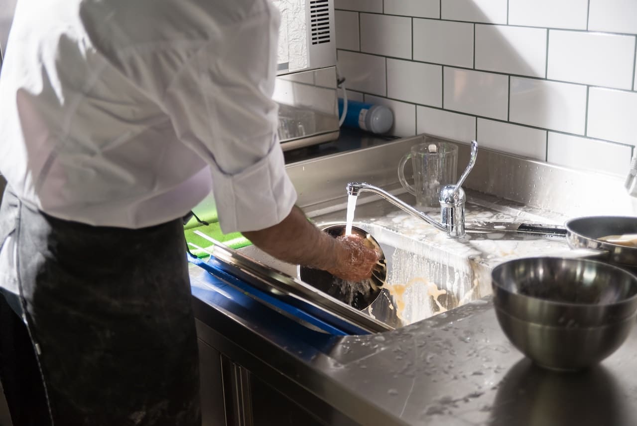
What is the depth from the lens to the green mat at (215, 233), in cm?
133.0
